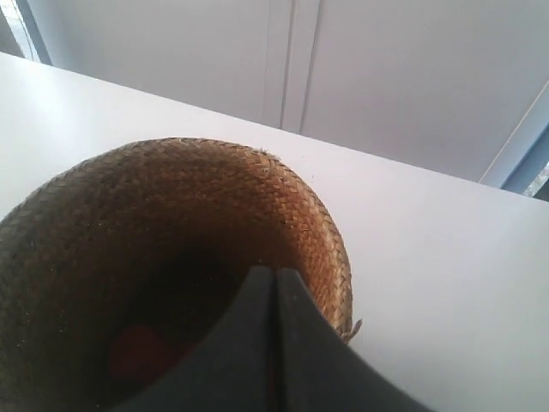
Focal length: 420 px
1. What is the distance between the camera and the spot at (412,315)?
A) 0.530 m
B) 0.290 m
A) 0.530 m
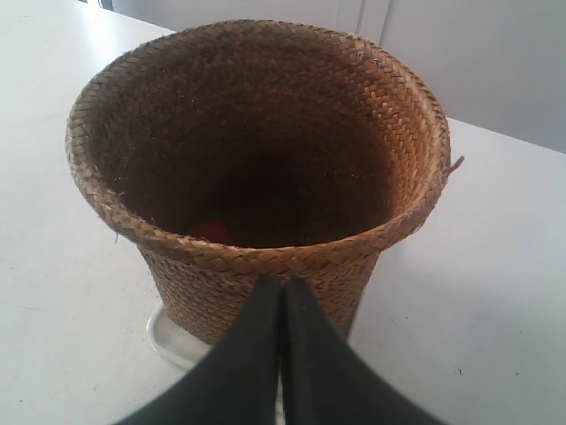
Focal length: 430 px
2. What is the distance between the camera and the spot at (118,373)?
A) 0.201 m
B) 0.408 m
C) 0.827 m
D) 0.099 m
B) 0.408 m
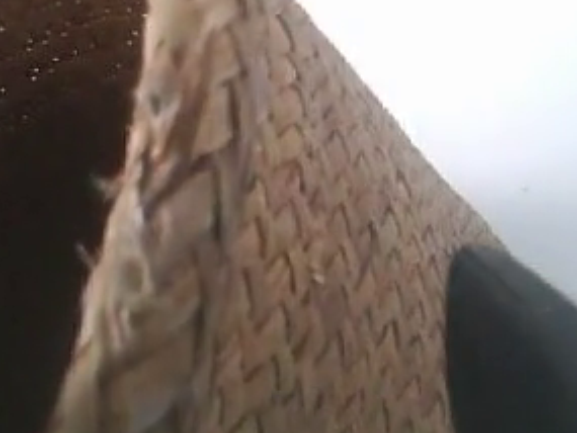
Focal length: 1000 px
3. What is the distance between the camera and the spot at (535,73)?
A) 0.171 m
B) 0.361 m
B) 0.361 m
